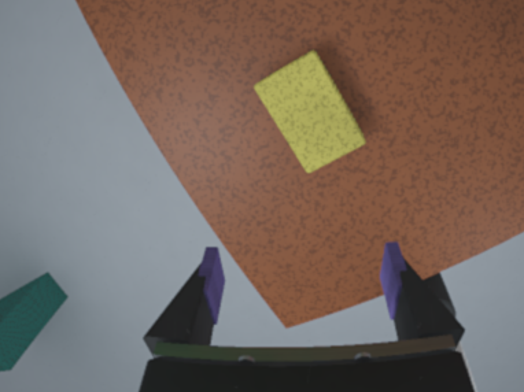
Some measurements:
Operator: How much reach is still needed along the approach axis to get level with the sponge? I need it in centimeters.
Robot: 23.5 centimeters.
Operator: How far is the fingertip position from pixel 273,225? I need it in centimeters.
Robot: 30.9 centimeters.
Operator: what sideways move puts the gripper in line with the sponge? I need it in centimeters.
Robot: 1.3 centimeters right.
Operator: Pixel 312,199 on the left side of the tool?
Robot: No.
